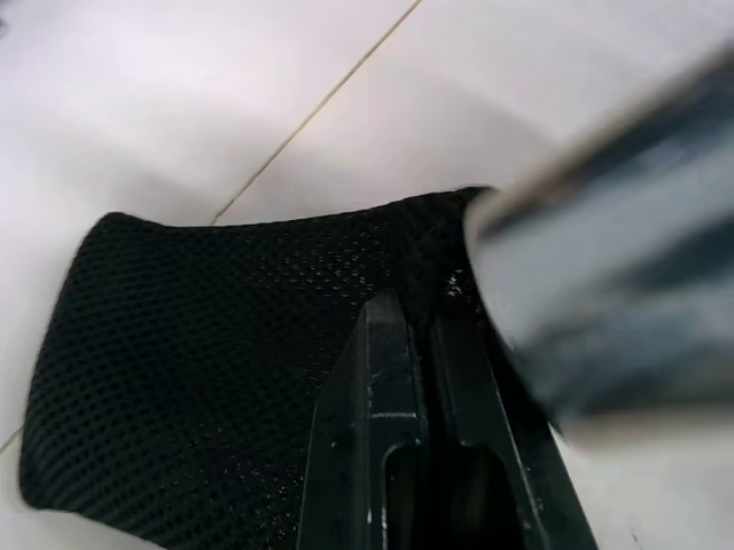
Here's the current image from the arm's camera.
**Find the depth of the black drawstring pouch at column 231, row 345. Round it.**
Looks like 0.13 metres.

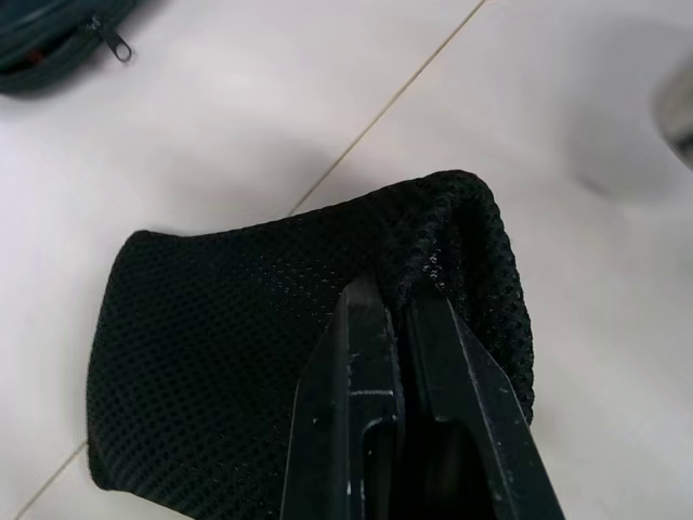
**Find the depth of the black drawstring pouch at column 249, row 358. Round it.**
Looks like 0.13 metres.

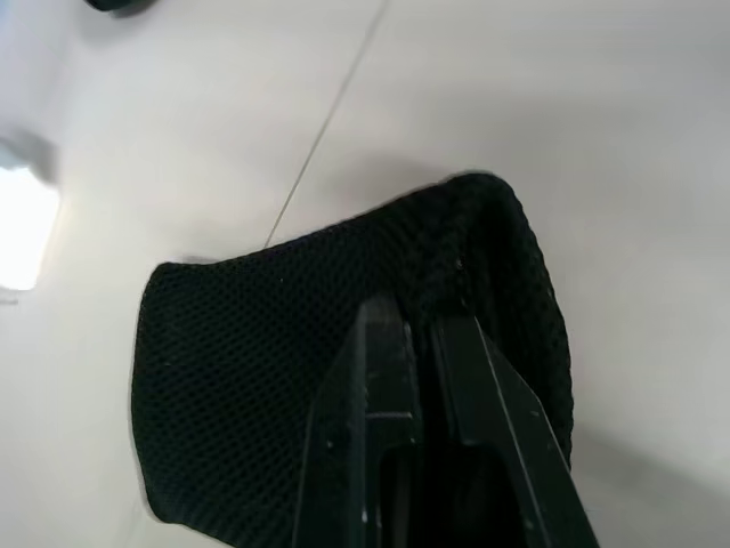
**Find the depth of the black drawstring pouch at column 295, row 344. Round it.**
Looks like 0.13 metres.

